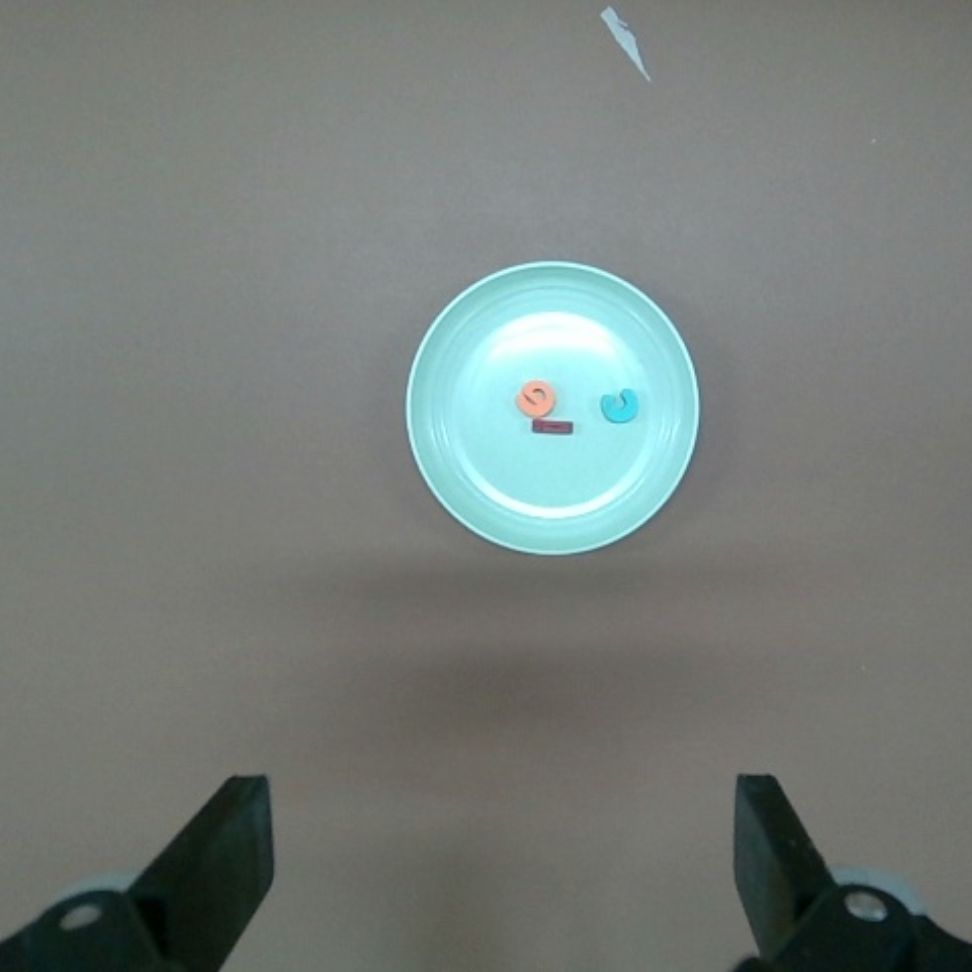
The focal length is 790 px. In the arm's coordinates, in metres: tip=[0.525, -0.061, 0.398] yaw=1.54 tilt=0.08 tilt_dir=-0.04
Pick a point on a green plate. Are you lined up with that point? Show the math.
Green plate: at (563, 325)
Where the gripper would land: (540, 489)
Gap right in the image ≈ 0.019 m
Gap up in the image ≈ 0.114 m
Image right, in the arm's axes = (cos(yaw), sin(yaw)) = (cos(1.54), sin(1.54)) = (0.031, 1.000)
Image up, in the arm's axes = (-sin(yaw), cos(yaw)) = (-1.000, 0.031)
Move = gap right × image right + gap up × image up = 0.019 × (0.031, 1.000) + 0.114 × (-1.000, 0.031) = (-0.113, 0.023) m
Target = tip + move = (0.525, -0.061) + (-0.113, 0.023) = (0.412, -0.038) m
Distance to move = √((-0.113)² + 0.023²) = 0.115 m
Lined up (within 0.02 m)? 0.115 ≥ 0.02, so no
